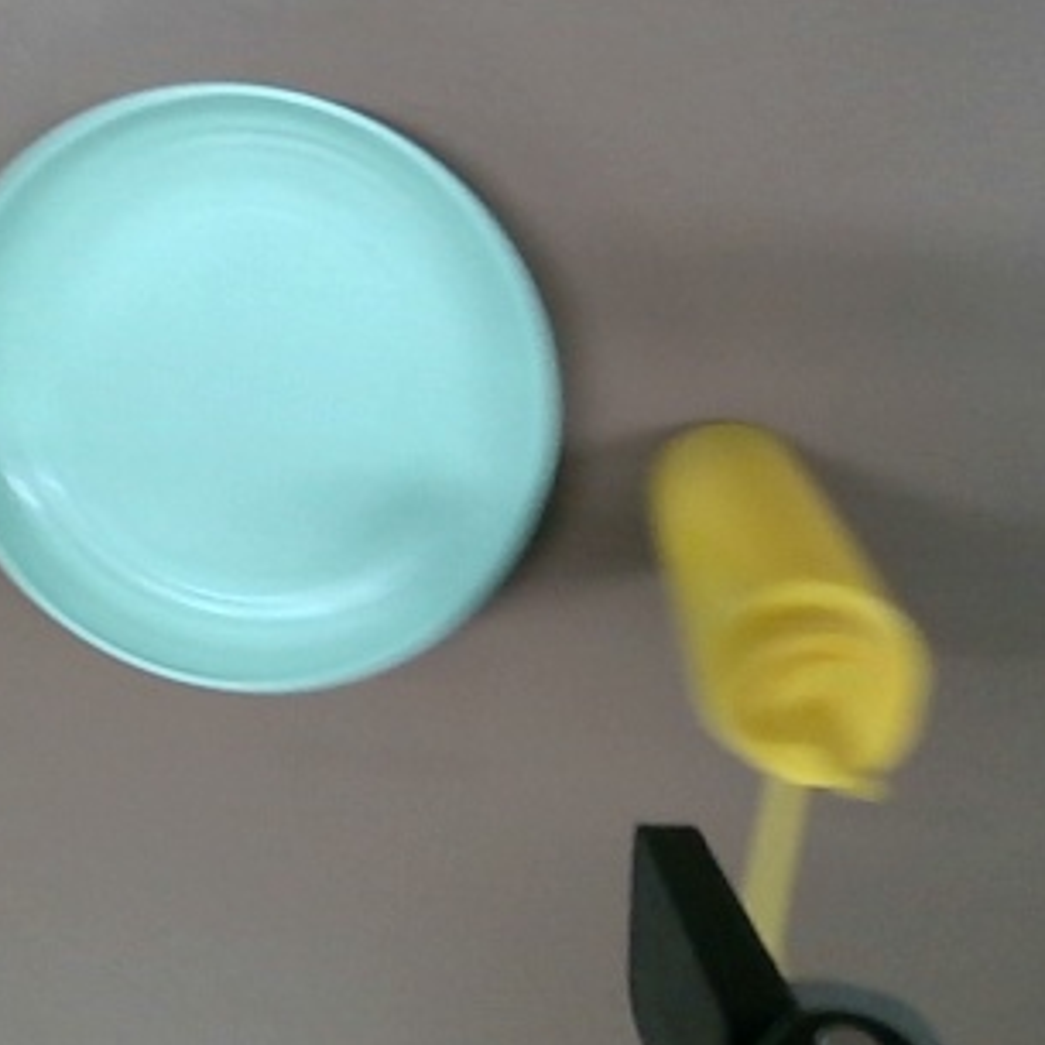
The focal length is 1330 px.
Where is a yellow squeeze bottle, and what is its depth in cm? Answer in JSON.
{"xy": [803, 656], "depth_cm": 28.7}
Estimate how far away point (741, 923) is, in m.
0.124
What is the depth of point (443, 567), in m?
0.432
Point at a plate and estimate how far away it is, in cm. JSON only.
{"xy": [241, 351], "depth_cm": 43.4}
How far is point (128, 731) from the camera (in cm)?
48.3
